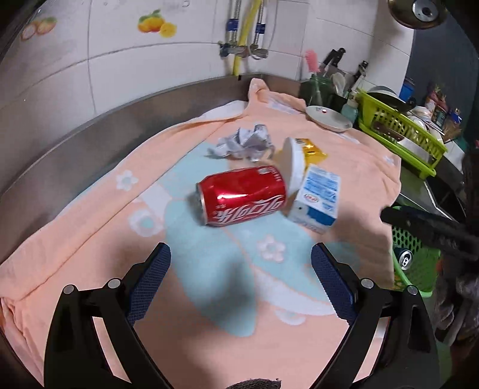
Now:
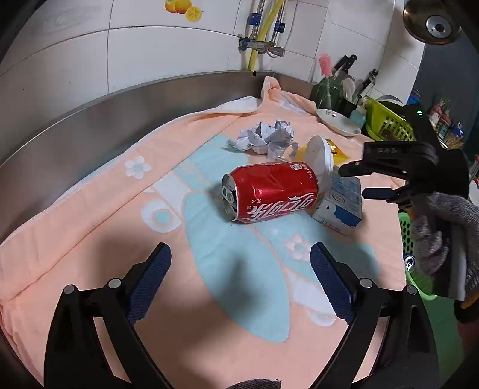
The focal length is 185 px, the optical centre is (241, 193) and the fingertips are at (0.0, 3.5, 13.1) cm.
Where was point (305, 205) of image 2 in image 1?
[274, 207]
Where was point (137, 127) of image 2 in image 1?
[126, 143]
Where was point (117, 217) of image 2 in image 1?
[109, 226]
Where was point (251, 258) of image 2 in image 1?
[222, 259]
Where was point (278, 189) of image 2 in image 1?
[243, 194]
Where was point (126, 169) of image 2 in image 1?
[117, 183]
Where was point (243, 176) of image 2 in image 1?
[211, 184]
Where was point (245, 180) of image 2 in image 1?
[212, 188]
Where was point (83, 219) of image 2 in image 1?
[81, 228]
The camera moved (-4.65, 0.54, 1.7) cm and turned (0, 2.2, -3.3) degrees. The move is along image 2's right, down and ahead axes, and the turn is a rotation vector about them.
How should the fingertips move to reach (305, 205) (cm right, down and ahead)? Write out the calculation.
Match in image 1: (274, 207)
Lens distortion: small
Corrected for the turn = (274, 207) rotated by (0, -2.2, 3.3) degrees = (266, 209)
Disparity in x = 266 − 305 = -39 px
Pixels from centre = 266 − 241 = 25 px
Depth = (focal length × move right − pixels from centre × move ahead) ÷ disparity = (185 × (-4.65) − 25 × 1.7) ÷ (-39) = (-860.25 − 42.5) ÷ (-39) = -902.75 ÷ (-39) = 23.1 cm
Right of the camera ≈ 8.3 cm
Down from the camera ≈ 1.5 cm
From the fingertips = (right, down, depth) − fingertips = (8.3, 1.5, 23.1) − (0.0, 3.5, 13.1) = (8.3, -2.0, 10.0) cm
Between the fingers? no
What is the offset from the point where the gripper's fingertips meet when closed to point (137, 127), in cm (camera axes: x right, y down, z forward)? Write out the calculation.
Match in image 1: (126, 143)
Lens distortion: too large to triangulate
Estimated depth ≈ 26.2 cm
Right of the camera ≈ -17.4 cm
Down from the camera ≈ -11.2 cm
From the fingertips = (right, down, depth) − fingertips = (-17.4, -11.2, 26.2) − (0.0, 3.5, 13.1) = (-17.4, -14.7, 13.1) cm
Between the fingers? no
